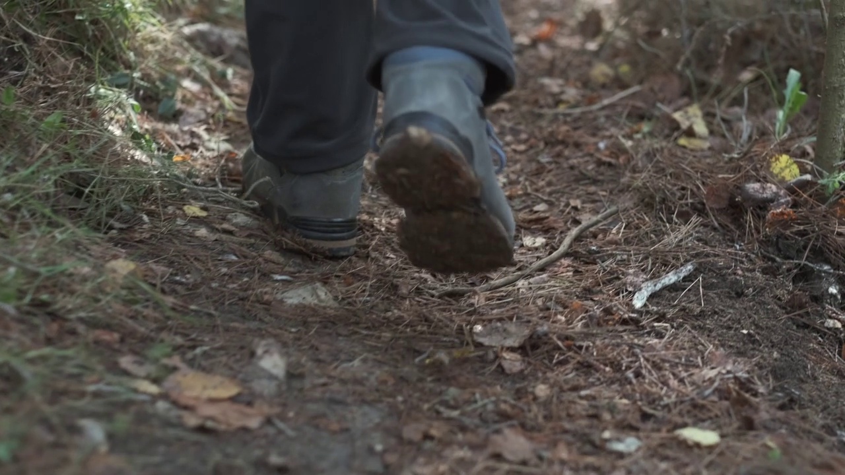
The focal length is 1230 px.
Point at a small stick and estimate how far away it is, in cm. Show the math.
Location: (537, 264)
Edges: (437, 296), (618, 211)
Apparent size = √((618 − 437)² + (296 − 211)²) = 200 px
True size ≈ 24.0 cm
Distance from the camera = focal length × true size ÷ apparent size = 1230 × 24.0 ÷ 200 = 147.6 cm
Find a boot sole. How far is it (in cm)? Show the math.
Location: (439, 205)
Edges: (395, 134), (483, 271)
Apparent size = √((483 − 395)² + (271 − 134)²) = 163 px
True size ≈ 15.7 cm
Distance from the camera = focal length × true size ÷ apparent size = 1230 × 15.7 ÷ 163 = 118.5 cm
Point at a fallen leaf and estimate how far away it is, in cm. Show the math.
Location: (224, 415)
Edges: (181, 414), (276, 411)
Apparent size = √((276 − 181)² + (414 − 411)²) = 95 px
True size ≈ 8.4 cm
Distance from the camera = focal length × true size ÷ apparent size = 1230 × 8.4 ÷ 95 = 108.8 cm
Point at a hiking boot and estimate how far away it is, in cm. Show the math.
Location: (443, 165)
Edges: (417, 48), (467, 271)
Apparent size = √((467 − 417)² + (271 − 48)²) = 229 px
True size ≈ 21.8 cm
Distance from the camera = focal length × true size ÷ apparent size = 1230 × 21.8 ÷ 229 = 117.1 cm
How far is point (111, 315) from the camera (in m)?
1.164
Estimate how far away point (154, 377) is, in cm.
111.0
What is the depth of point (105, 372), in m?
1.094
